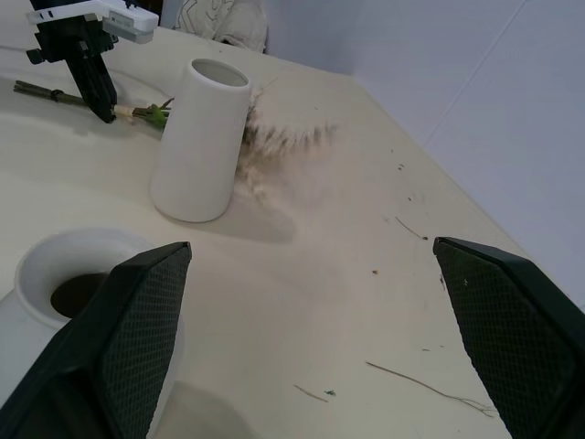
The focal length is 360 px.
The camera is separated from the surface at [563, 405] by 5.9 cm.
Looking through the camera, the surface at [90, 69] is about 36.4 cm away.
Looking through the camera, the surface at [77, 244] is about 15.4 cm away.
The surface at [186, 192] is farther from the camera than the surface at [54, 236] by 18.0 cm.
The difference in camera distance, the surface at [45, 58] minus the surface at [447, 268], is 25.4 cm.
Measured in 3D, the distance from the surface at [90, 69] to the surface at [45, 58] is 4.0 cm.
Between the surface at [54, 236] and the surface at [77, 244], the distance is 1.0 cm.
